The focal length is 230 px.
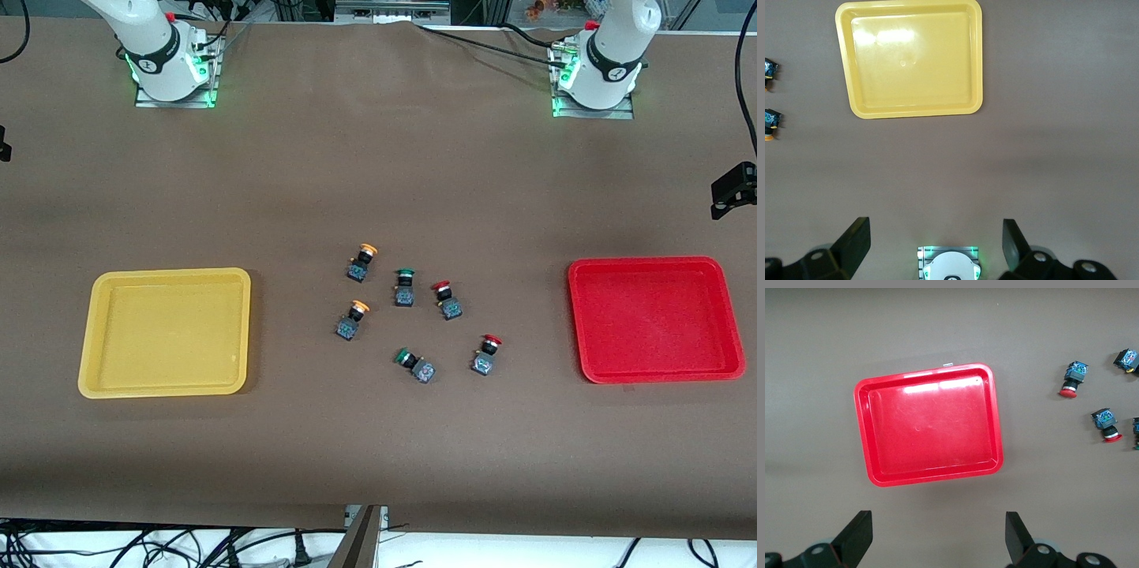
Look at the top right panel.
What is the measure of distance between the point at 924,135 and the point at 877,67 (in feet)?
0.686

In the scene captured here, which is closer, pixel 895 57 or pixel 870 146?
pixel 895 57

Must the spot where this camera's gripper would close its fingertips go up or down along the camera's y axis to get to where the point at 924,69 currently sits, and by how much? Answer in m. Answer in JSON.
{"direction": "up", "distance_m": 0.241}

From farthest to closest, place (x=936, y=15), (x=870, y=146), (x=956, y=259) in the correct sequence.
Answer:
(x=956, y=259), (x=870, y=146), (x=936, y=15)

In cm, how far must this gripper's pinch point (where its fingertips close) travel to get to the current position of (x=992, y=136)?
47.7

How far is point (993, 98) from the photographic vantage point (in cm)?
59.1

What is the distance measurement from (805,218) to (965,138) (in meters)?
0.550

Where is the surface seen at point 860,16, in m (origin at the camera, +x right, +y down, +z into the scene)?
(-0.219, -0.296, 0.530)

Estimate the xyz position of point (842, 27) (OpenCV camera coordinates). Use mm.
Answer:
(-256, -261, 516)

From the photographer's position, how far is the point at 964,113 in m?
0.583

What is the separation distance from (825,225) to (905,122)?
42.1cm

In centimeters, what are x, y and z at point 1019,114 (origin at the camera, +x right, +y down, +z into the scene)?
(17.8, -7.2, 60.3)

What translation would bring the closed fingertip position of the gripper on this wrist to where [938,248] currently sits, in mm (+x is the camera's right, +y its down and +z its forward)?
(-38, 286, 560)

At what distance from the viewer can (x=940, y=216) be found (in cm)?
69.1

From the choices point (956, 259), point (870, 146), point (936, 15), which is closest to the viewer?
point (936, 15)

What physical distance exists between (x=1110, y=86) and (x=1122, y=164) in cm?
23.4

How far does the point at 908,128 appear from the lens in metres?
0.610

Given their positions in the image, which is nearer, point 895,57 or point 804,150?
point 895,57

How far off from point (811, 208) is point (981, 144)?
0.546 meters

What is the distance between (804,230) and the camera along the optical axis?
0.697 metres

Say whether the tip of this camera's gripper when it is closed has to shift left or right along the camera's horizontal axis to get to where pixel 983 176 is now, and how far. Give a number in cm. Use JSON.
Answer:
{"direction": "right", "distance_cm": 9.7}

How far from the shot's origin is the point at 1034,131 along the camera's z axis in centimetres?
61.7

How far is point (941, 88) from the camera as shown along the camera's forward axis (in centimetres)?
58.4

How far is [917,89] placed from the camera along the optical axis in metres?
0.584

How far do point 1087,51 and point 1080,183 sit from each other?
0.365 m

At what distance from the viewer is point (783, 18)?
1.740 ft
